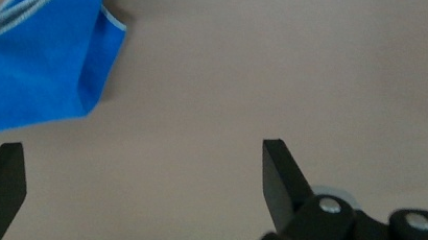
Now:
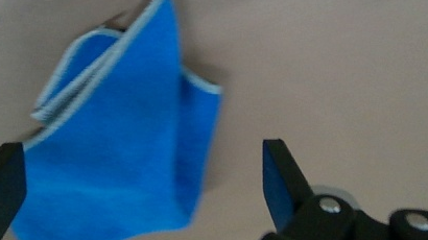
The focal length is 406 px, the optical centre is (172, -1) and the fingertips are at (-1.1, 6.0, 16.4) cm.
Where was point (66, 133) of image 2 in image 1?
[12, 34]
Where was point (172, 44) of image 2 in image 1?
out of view
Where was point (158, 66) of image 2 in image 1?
[86, 1]
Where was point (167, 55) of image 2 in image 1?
out of view
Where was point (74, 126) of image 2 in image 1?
[19, 31]
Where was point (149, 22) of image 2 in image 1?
out of view
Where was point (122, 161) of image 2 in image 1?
[47, 60]
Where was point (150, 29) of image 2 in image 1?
out of view
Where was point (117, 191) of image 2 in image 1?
[39, 80]
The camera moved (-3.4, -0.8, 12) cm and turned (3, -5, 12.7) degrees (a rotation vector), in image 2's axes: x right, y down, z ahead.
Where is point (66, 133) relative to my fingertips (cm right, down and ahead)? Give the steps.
Same point in image 1: (12, 34)
Lens distortion: small
Without the rotation = (12, 34) rotated by (-3, 5, -12.7) degrees = (64, 84)
Parallax in y = 84 - 133 = -49 px
Pixels from centre = 84 - (-1) = 85 px
Depth = (focal length * move down - pixels from centre * move ahead) / parallax = (406 * (-0.8) - 85 * 12) / (-49) = (-324.8 - 1020) / (-49) = -1344.8 / (-49) = 27.4 cm
Right of the camera = (x - centre x) * depth / focal length = (66 - 172) * 27.4 / 406 = -7.2 cm
Down from the camera = (y - centre y) * depth / focal length = (133 - (-1)) * 27.4 / 406 = 9.0 cm
Offset = (right, down, depth) - fingertips = (-7.2, 9.0, 27.4) - (-1.1, 6.0, 16.4) = (-6.1, 3.0, 11.0) cm
Would closing now pinch that exact spot? no
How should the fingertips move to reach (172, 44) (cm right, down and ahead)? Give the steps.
Same point in image 1: out of view, so can't triangulate
Depth by eye: about 25.4 cm
Right of the camera = (x - centre x) * depth / focal length = (172 - 172) * 25.4 / 406 = 0.0 cm
Down from the camera = (y - centre y) * depth / focal length = (44 - (-1)) * 25.4 / 406 = 2.8 cm
Offset = (right, down, depth) - fingertips = (0.0, 2.8, 25.4) - (-1.1, 6.0, 16.4) = (1.1, -3.2, 9.0) cm
Would closing now pinch that exact spot? no
